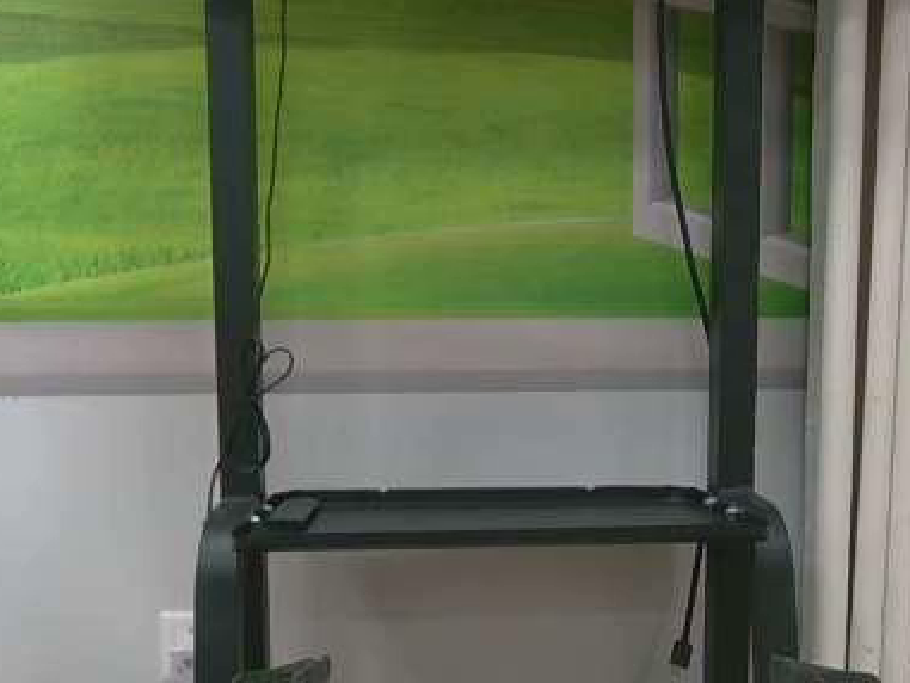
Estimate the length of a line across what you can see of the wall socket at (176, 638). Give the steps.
Physical size: about 8.0 cm
Opposite edges: (175, 611), (178, 681)
Size in pixels = sqrt((178 - 175)^2 + (681 - 611)^2) = 70 px
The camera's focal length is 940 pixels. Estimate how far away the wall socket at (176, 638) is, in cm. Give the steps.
Depth = focal length * physical size / size in pixels = 940 * 8.0 / 70 = 107.4 cm
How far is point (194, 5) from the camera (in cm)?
101.7
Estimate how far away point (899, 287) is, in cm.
96.5
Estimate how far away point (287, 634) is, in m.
1.110
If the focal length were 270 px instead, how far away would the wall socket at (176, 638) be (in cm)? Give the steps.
Depth = focal length * physical size / size in pixels = 270 * 8.0 / 70 = 30.9 cm
